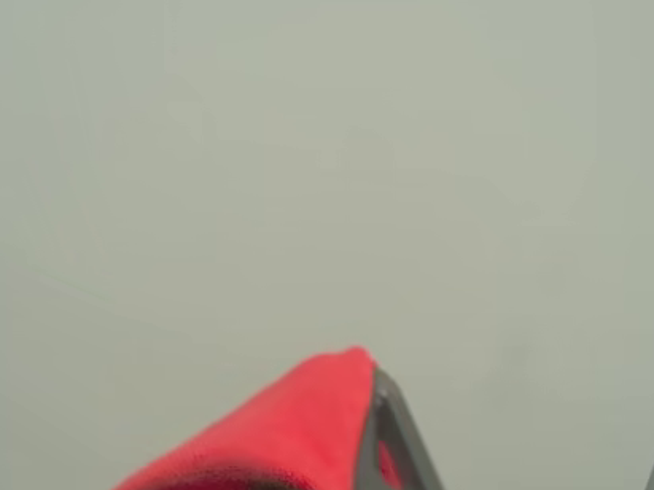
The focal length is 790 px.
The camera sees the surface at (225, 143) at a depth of 25 in.
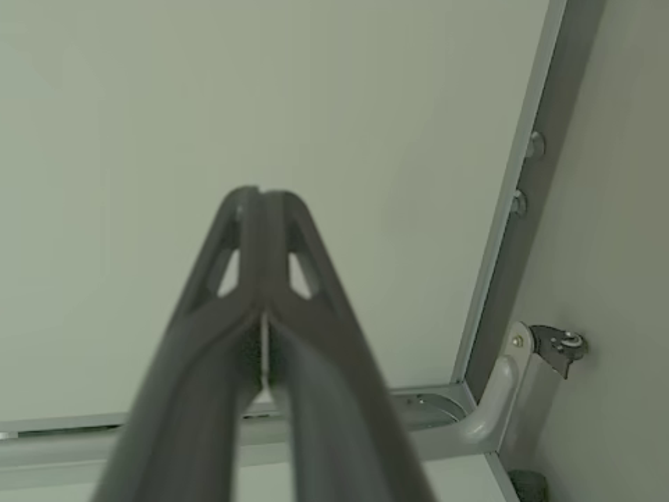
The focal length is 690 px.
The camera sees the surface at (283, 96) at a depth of 30 in.
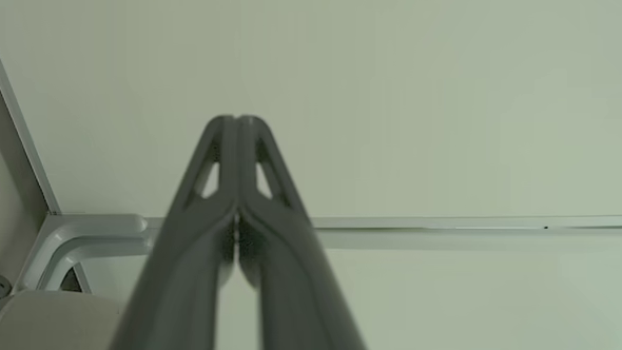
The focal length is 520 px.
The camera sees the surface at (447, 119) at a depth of 32 in.
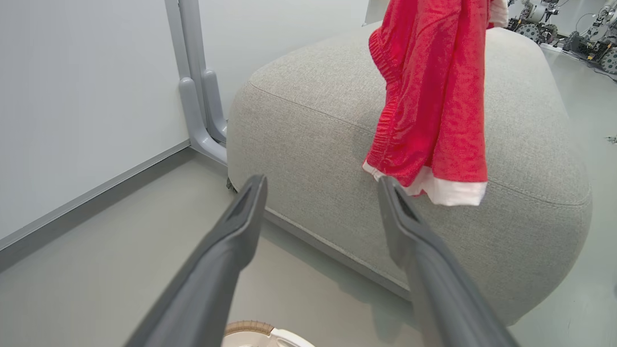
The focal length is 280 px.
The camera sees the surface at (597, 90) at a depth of 66 in.
